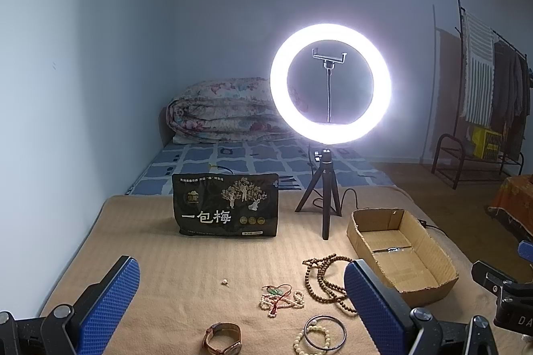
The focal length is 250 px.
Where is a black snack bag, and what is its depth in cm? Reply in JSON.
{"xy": [226, 205], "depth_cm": 54.8}
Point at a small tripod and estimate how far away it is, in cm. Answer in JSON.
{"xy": [327, 178], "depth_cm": 54.6}
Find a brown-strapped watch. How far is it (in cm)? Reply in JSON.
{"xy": [223, 341], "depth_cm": 32.8}
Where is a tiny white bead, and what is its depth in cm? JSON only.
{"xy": [225, 282], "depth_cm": 43.8}
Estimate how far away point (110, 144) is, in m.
0.715
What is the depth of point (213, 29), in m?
1.418
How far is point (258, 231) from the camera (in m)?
0.553
